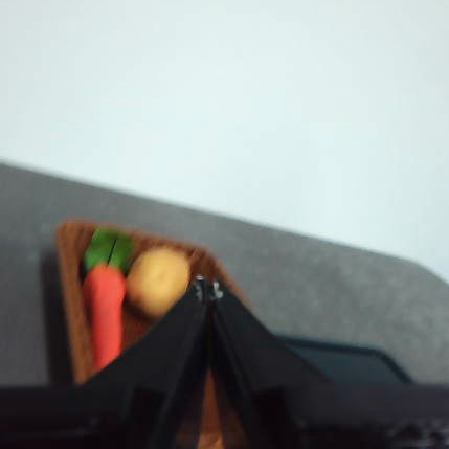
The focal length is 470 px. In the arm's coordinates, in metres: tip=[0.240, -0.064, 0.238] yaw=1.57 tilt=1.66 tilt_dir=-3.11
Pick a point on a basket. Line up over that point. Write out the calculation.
Basket: at (75, 313)
Where the gripper would land: below the picture
Gap right in the picture ≈ -0.049 m
Gap up in the picture ≈ 0.213 m
Picture right, in the arm's axes = (cos(yaw), sin(yaw)) = (cos(1.57), sin(1.57)) = (0.001, 1.000)
Picture up, in the arm's axes = (-sin(yaw), cos(yaw)) = (-1.000, 0.001)
Move = gap right × picture right + gap up × picture up = -0.049 × (0.001, 1.000) + 0.213 × (-1.000, 0.001) = (-0.213, -0.049) m
Target = tip + move = (0.240, -0.064) + (-0.213, -0.049) = (0.027, -0.113) m
Distance to move = √((-0.213)² + (-0.049)²) = 0.219 m
Lined up already (within 0.02 m)? 0.219 ≥ 0.02, so no
